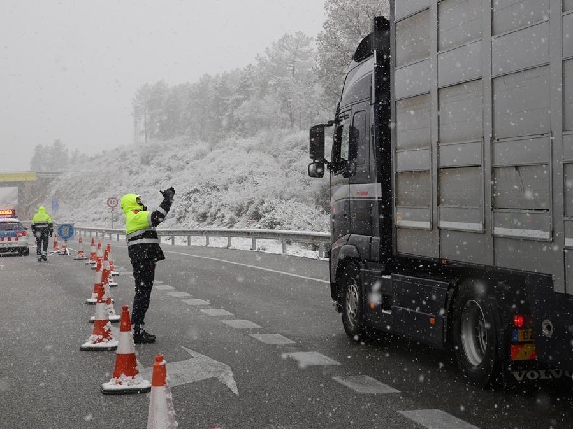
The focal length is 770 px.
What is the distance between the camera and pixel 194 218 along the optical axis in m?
58.5

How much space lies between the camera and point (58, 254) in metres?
28.8

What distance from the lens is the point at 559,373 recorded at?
20.6 ft

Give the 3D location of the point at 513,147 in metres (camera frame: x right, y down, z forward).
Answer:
(1.70, -0.50, 5.76)

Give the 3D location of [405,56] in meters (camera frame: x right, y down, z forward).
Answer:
(1.16, -1.54, 7.47)

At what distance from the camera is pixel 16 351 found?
9025 mm

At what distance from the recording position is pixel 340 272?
942cm

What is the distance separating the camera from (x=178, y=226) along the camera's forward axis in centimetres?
6001

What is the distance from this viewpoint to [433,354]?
8324mm

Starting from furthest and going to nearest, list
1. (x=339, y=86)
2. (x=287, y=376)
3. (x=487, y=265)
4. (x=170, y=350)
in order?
1. (x=339, y=86)
2. (x=170, y=350)
3. (x=287, y=376)
4. (x=487, y=265)

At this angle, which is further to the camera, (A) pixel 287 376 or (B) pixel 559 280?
(A) pixel 287 376

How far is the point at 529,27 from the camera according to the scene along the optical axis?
218 inches

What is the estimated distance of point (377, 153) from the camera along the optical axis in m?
8.15

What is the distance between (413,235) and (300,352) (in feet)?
6.72

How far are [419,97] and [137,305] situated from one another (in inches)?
174

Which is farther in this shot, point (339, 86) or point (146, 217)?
point (339, 86)

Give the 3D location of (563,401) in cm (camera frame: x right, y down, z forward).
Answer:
(221, 150, 613)

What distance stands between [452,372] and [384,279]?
121cm

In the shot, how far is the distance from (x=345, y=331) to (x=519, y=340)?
13.3 ft

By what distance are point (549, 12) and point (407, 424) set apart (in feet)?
10.1

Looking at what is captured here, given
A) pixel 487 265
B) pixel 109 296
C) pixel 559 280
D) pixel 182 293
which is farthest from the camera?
pixel 182 293

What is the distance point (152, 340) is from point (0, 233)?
2134cm

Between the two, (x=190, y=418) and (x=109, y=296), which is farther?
(x=109, y=296)
